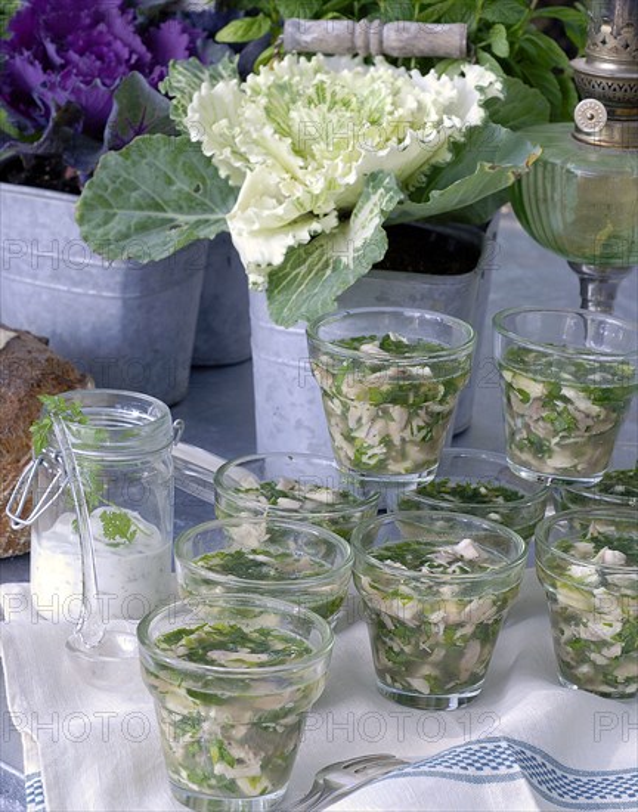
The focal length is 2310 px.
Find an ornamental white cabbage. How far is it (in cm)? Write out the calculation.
Pixel: (327, 140)
Edge pixels: (223, 176), (498, 81)
Size in pixels = √((498 - 223)² + (176 - 81)²) = 291 px
Real size ≈ 14.9 cm
Distance = focal length × real size / size in pixels = 2310 × 14.9 / 291 = 118.3 cm
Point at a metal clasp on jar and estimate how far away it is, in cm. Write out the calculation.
Pixel: (27, 489)
Edge pixels: (12, 527), (59, 453)
Size in pixels = √((59 - 12)² + (527 - 453)²) = 88 px
Real size ≈ 4.3 cm
Distance = focal length × real size / size in pixels = 2310 × 4.3 / 88 = 112.9 cm
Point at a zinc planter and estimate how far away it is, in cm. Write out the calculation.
Pixel: (380, 287)
Edge pixels: (256, 414), (495, 234)
Size in pixels = √((495 - 256)² + (414 - 234)²) = 299 px
Real size ≈ 16.2 cm
Distance = focal length × real size / size in pixels = 2310 × 16.2 / 299 = 125.2 cm
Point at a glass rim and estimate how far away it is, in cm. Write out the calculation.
Pixel: (225, 604)
Edge pixels: (138, 634), (333, 637)
Size in pixels = √((333 - 138)² + (637 - 634)²) = 195 px
Real size ≈ 8.4 cm
Distance = focal length × real size / size in pixels = 2310 × 8.4 / 195 = 99.5 cm
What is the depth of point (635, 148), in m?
1.21
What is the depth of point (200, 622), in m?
1.00
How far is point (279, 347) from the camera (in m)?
1.24
